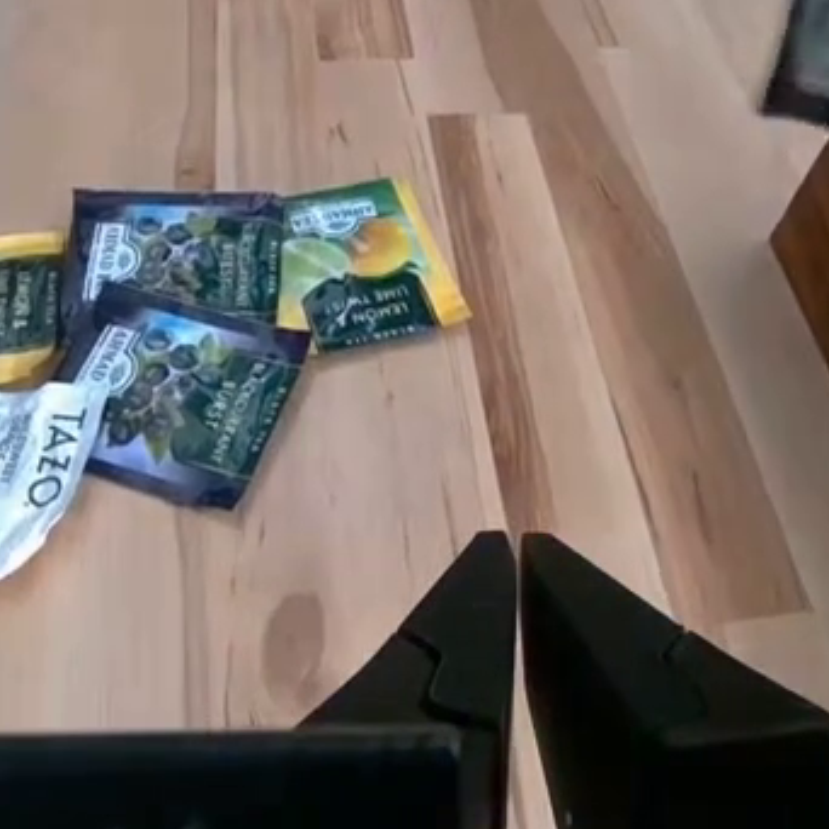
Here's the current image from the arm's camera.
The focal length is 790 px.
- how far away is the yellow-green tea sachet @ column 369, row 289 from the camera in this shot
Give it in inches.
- 11.0 in
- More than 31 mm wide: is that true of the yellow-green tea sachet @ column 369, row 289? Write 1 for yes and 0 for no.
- 1
